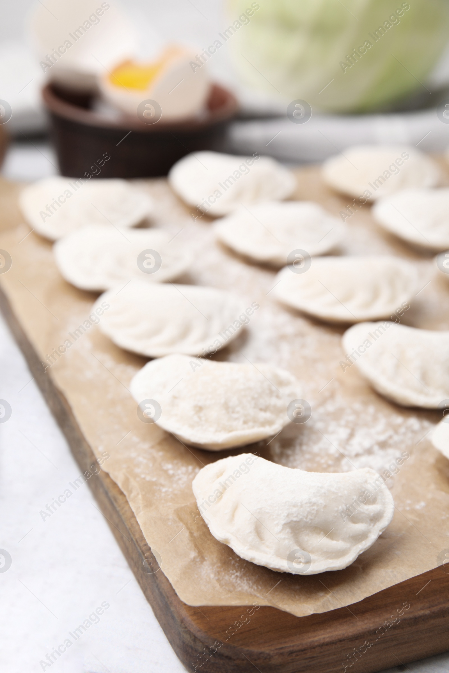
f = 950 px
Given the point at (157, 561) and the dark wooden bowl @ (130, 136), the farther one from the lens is the dark wooden bowl @ (130, 136).
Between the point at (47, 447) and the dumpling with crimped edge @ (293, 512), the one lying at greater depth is the point at (47, 447).
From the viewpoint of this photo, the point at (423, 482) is 0.39 m away.
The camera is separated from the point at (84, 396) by 0.41 m.
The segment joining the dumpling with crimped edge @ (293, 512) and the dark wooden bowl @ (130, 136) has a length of 0.28 m.
